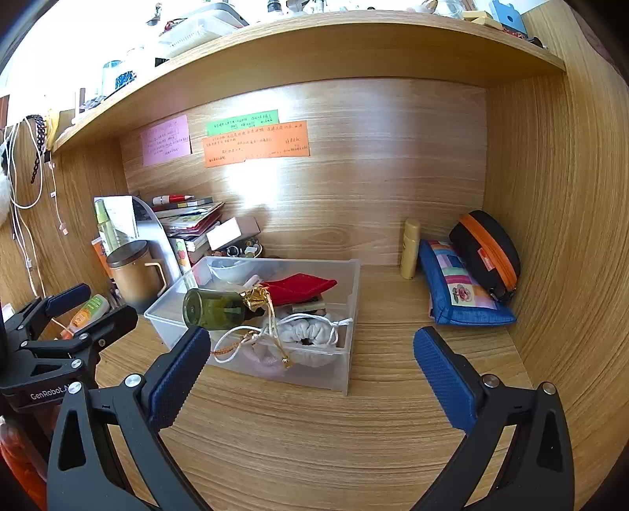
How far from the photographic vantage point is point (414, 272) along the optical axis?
0.402 meters

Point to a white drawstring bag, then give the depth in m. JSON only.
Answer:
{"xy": [307, 334], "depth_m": 0.217}

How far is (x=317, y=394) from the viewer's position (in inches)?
9.27

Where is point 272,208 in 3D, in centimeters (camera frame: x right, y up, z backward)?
(-7.1, 9.8, -44.6)

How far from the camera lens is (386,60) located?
0.219 m

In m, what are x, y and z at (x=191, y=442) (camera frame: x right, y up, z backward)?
(-0.123, -0.186, -0.177)

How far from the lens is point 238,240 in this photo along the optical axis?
421mm

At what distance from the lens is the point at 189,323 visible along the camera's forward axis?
0.680ft

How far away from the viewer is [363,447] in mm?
174

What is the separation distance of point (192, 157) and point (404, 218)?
16.77 inches

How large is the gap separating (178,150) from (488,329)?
63.9 centimetres

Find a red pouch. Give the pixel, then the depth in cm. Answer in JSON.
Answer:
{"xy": [303, 287], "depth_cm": 24.0}

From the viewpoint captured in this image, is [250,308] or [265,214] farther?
[265,214]

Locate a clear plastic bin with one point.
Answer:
[354,291]

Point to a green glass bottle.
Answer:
(214,309)

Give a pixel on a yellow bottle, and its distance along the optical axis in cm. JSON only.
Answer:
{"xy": [409, 248], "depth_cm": 37.8}

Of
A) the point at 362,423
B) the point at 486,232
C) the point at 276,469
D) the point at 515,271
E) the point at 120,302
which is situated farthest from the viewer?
the point at 120,302

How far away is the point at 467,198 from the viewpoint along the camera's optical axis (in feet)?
1.178

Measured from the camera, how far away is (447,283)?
283 mm

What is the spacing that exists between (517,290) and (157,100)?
1.875 feet

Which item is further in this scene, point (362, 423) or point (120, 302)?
point (120, 302)

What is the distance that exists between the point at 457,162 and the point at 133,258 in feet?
1.874
